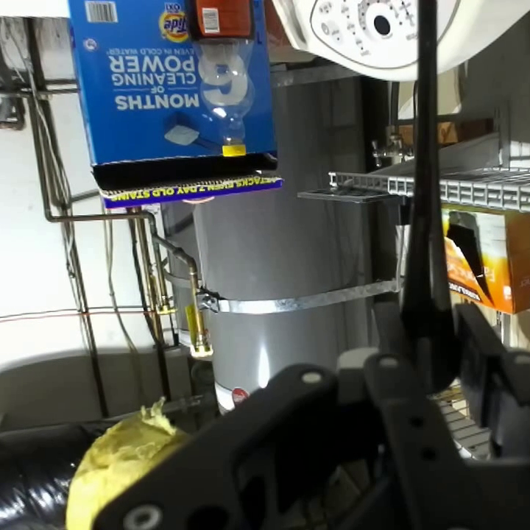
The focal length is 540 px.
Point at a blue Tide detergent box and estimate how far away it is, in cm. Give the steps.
Pixel: (170, 56)
Edge pixels: (81, 105), (269, 85)
Span in the image = sqrt((269 - 81)^2 + (105 - 85)^2) = 189 px
Actual span: about 29.1 cm
Distance = focal length * actual span / span in the image = 540 * 29.1 / 189 = 83.1 cm
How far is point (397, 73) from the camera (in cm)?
74.1
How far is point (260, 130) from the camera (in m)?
0.908
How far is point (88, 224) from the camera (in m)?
2.274
